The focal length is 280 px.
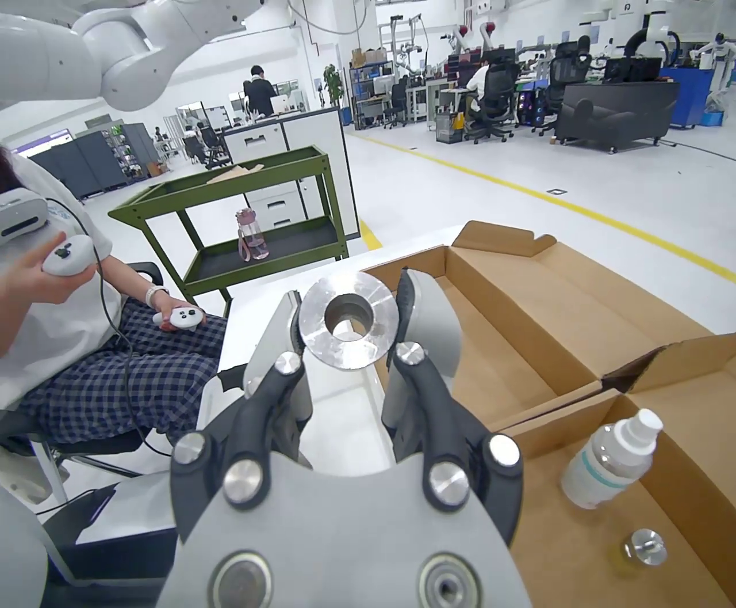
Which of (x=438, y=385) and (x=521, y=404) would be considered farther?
(x=521, y=404)

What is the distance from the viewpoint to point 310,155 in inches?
44.14

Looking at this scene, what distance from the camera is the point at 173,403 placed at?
1.659 ft

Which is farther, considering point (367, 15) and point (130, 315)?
point (367, 15)

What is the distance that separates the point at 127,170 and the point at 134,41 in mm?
6065

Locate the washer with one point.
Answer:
[349, 328]

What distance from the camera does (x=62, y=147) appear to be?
4126 millimetres

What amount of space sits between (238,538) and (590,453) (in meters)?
0.258

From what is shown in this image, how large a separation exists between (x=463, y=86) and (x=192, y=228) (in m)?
4.284

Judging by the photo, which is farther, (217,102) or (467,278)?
(217,102)

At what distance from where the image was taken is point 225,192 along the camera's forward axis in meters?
0.864

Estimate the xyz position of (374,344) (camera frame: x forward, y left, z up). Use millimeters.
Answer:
(109, -7, -20)

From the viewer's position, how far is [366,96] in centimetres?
531.2

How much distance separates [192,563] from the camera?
0.149ft

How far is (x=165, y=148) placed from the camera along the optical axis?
516.1cm

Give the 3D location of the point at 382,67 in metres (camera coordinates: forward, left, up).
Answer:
(5.009, -0.517, 4.303)

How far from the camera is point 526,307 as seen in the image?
0.346m

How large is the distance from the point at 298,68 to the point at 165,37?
673.1 cm
